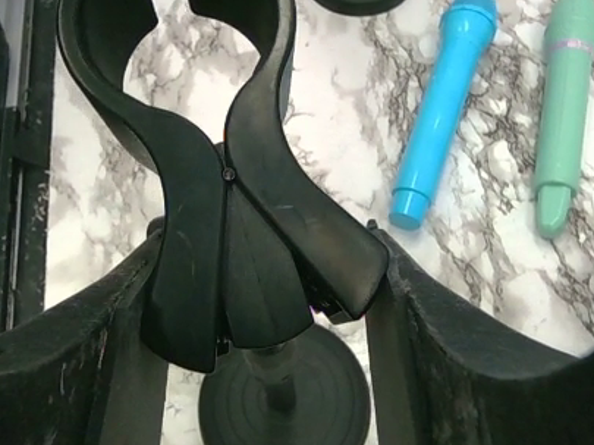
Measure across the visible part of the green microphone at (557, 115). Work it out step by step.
Real size ≈ 3.1 cm
Opposite edges: (542, 114), (584, 117)
Size in pixels = √((584 - 542)² + (117 - 114)²) = 42 px
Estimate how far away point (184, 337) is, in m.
0.082
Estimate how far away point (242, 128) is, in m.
0.122
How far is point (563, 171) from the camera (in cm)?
42.2
